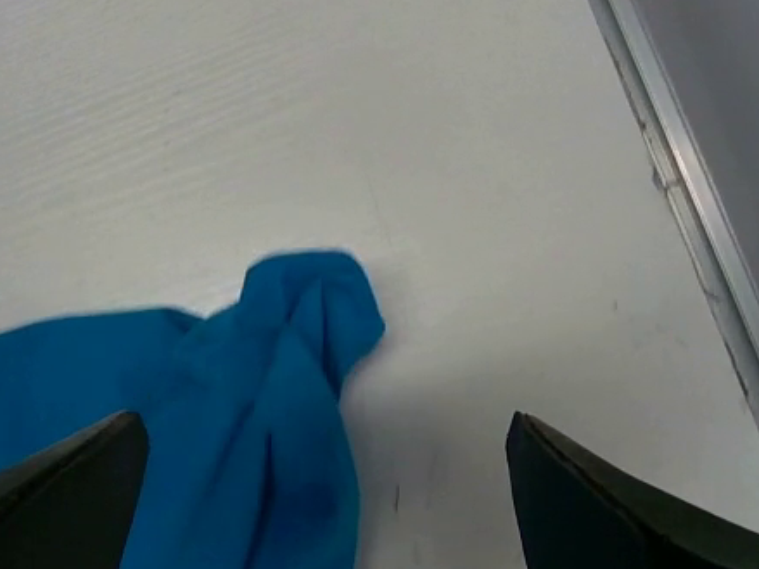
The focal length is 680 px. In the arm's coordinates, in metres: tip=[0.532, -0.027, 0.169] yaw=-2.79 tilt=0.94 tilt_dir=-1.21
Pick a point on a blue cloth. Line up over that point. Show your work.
Blue cloth: at (244, 530)
Where the gripper would land: (343, 409)
Gap right in the picture ≈ -0.041 m
Gap up in the picture ≈ -0.050 m
Picture right, in the arm's axes = (cos(yaw), sin(yaw)) = (cos(-2.79), sin(-2.79)) = (-0.939, -0.344)
Picture up, in the arm's axes = (-sin(yaw), cos(yaw)) = (0.344, -0.939)
Move = gap right × picture right + gap up × picture up = -0.041 × (-0.939, -0.344) + (-0.050) × (0.344, -0.939) = (0.021, 0.061) m
New position = tip + move = (0.532, -0.027) + (0.021, 0.061) = (0.553, 0.034) m
Distance to move = √(0.021² + 0.061²) = 0.065 m
Lined up before moving (within 0.02 m)? 0.065 ≥ 0.02, so no
